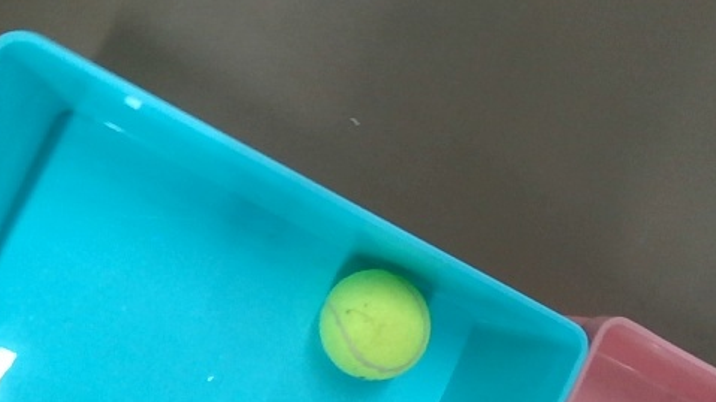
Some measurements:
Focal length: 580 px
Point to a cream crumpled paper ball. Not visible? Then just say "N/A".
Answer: N/A
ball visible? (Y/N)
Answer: Y.
